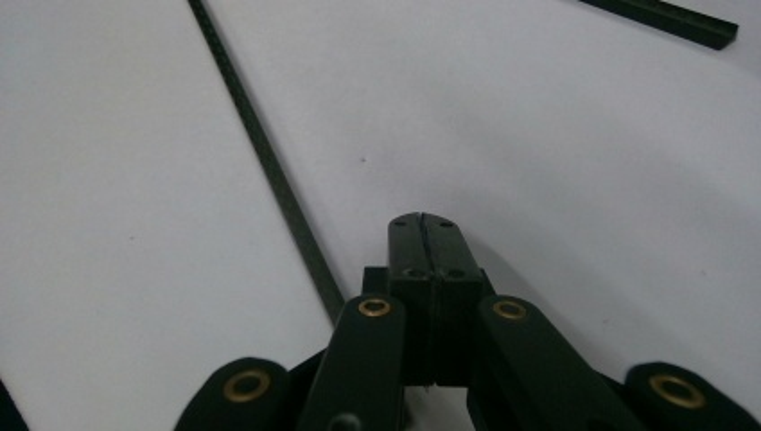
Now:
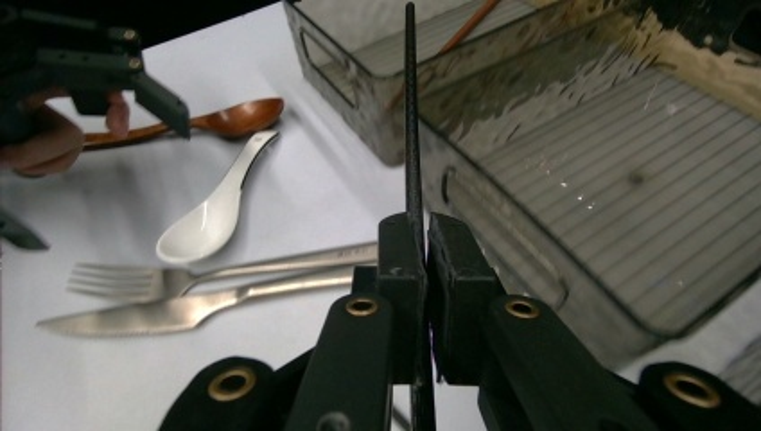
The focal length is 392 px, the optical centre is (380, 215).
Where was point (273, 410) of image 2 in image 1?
on the gripper
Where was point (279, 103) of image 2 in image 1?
out of view
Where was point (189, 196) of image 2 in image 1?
out of view
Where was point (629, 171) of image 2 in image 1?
out of view
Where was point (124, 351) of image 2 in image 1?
out of view
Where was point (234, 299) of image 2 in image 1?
out of view
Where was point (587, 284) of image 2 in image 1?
moved
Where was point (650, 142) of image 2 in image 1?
out of view
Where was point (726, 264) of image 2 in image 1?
out of view
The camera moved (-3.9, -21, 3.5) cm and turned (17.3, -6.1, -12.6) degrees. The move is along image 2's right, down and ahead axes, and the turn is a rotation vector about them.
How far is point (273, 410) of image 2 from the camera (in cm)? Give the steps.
In image 1: it moves with the camera, so can't triangulate
Depth ≈ 5.5 cm
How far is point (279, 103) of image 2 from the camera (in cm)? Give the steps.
In image 1: out of view, so can't triangulate
Depth ≈ 31.9 cm
